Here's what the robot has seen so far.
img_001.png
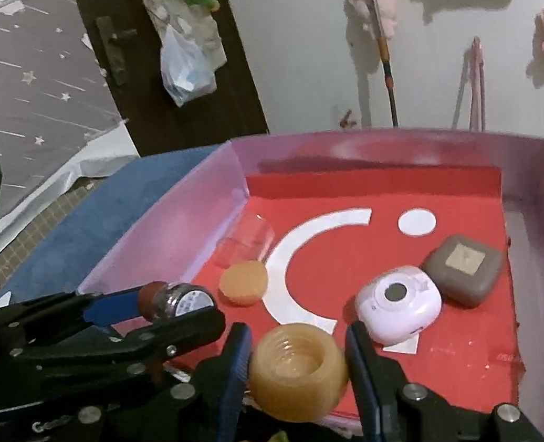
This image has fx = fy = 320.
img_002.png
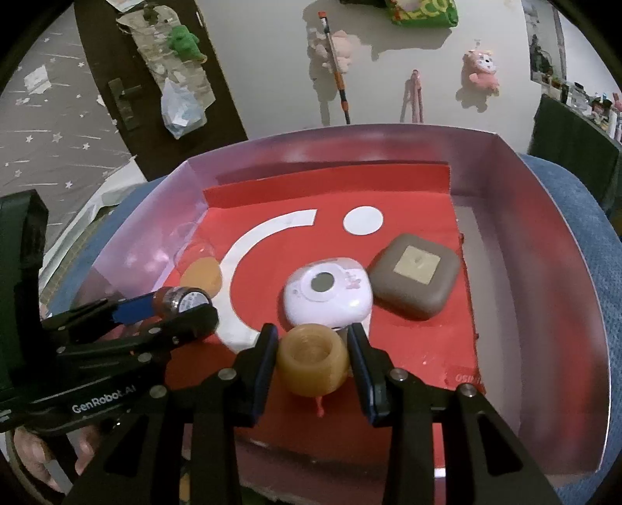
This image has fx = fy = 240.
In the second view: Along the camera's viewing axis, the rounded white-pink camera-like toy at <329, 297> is 12.6 centimetres out.
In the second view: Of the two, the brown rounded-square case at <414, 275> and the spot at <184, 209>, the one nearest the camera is the brown rounded-square case at <414, 275>.
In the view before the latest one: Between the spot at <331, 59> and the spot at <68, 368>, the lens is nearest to the spot at <68, 368>.
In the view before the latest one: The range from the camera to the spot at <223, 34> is 129.4 centimetres.
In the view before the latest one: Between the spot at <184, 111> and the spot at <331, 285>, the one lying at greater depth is the spot at <184, 111>.
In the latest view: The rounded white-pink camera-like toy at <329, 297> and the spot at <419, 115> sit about 129.6 centimetres from each other.
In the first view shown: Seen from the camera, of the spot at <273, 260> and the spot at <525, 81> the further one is the spot at <525, 81>.
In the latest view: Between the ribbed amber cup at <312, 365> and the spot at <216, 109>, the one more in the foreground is the ribbed amber cup at <312, 365>.
